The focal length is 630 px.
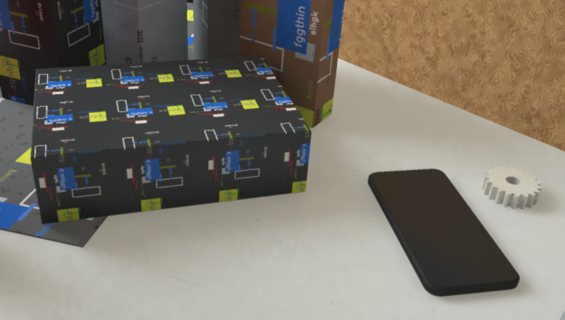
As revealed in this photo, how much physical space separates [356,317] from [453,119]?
0.309 metres

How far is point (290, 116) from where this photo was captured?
51.1 cm

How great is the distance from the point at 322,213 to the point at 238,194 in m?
0.069

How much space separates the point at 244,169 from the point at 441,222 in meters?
0.158

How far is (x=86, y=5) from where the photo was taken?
60.0 cm

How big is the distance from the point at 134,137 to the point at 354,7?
2.501 ft

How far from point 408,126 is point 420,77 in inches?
19.25

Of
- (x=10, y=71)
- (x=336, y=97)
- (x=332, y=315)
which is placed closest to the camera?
(x=332, y=315)

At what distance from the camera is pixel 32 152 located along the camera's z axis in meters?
0.443

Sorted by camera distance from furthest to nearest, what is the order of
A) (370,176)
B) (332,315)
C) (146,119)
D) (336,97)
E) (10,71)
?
(336,97) → (10,71) → (370,176) → (146,119) → (332,315)

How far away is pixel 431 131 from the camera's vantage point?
631 mm

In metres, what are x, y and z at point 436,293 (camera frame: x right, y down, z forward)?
(0.105, 0.091, 0.430)

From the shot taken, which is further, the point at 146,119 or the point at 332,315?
the point at 146,119

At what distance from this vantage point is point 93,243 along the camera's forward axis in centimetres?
45.7

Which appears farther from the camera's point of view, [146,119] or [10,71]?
[10,71]

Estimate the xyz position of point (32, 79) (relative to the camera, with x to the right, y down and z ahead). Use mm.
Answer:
(-237, -76, 602)

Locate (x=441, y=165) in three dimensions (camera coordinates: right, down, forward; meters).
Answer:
(0.145, 0.005, 0.577)

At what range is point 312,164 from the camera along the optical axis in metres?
0.565

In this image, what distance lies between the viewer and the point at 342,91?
27.31 inches

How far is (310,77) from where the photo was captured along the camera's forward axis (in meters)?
0.594

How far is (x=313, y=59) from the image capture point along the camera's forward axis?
1.916 ft

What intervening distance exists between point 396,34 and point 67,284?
81.9 centimetres
